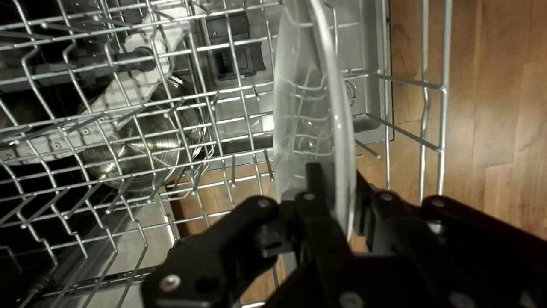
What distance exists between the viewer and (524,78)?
1.02m

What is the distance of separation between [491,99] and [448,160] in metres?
0.24

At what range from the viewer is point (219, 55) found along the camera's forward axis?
2.468 feet

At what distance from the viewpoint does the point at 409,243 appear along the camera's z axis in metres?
0.09

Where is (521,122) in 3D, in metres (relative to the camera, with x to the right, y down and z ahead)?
(0.843, -0.109, 1.075)

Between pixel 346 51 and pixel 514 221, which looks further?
pixel 514 221

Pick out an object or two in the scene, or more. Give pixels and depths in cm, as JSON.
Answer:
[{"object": "pale bar", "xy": [150, 78], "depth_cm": 38.0}, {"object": "wooden floor", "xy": [492, 128], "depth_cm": 107.5}]

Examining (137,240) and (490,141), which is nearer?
(137,240)

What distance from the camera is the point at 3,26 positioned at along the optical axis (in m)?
0.33

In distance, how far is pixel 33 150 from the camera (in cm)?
36.5

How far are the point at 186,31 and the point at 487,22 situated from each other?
98.5 cm

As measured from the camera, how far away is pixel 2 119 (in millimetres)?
361

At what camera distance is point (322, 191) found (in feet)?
0.45

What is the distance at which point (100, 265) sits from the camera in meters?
0.45

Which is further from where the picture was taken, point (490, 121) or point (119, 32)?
point (490, 121)

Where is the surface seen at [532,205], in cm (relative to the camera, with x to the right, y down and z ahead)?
(97.9, 19.3, 119.4)

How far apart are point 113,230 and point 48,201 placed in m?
0.24

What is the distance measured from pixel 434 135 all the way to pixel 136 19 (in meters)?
1.00
